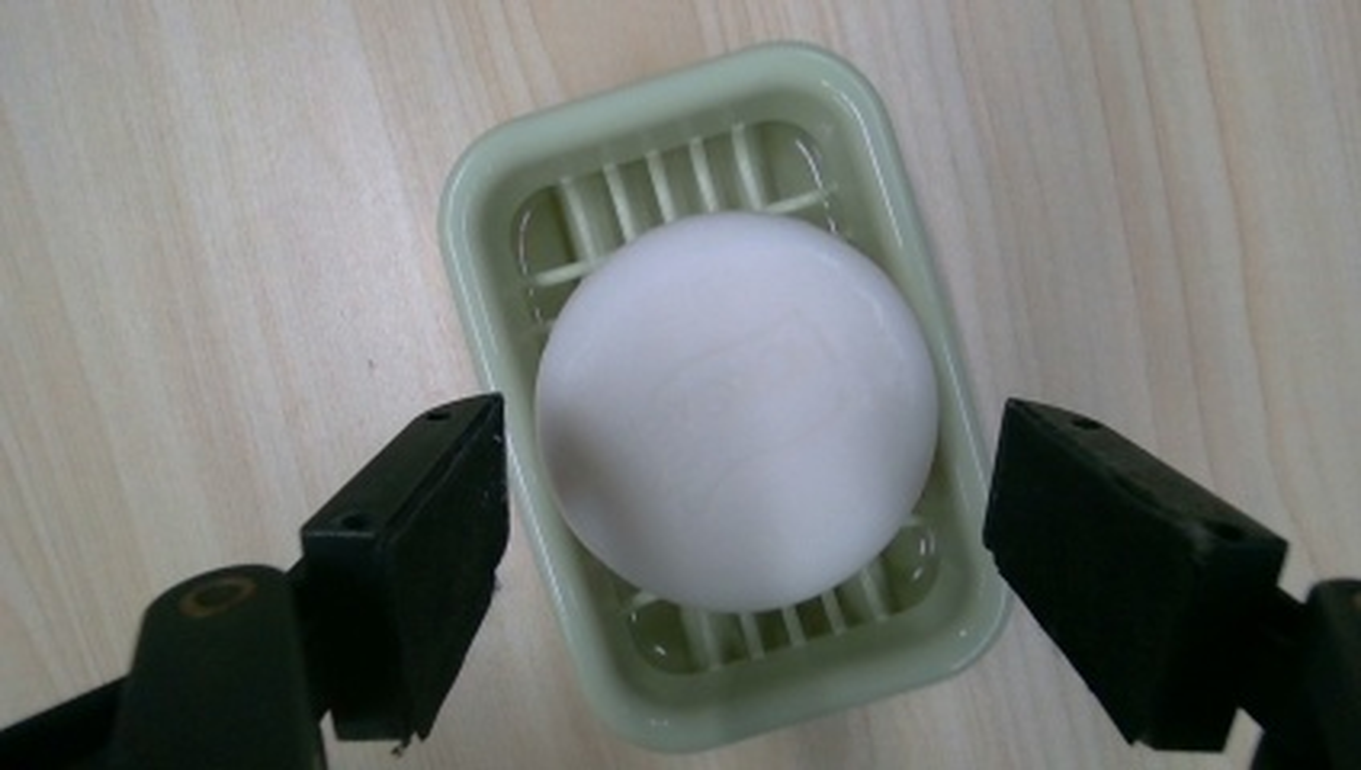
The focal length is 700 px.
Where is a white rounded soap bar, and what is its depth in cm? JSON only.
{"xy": [733, 399], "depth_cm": 10.4}
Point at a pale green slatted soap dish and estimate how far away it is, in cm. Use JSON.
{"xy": [688, 145], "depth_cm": 14.2}
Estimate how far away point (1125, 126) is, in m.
0.156
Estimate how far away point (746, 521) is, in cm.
10.5
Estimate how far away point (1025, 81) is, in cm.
15.6
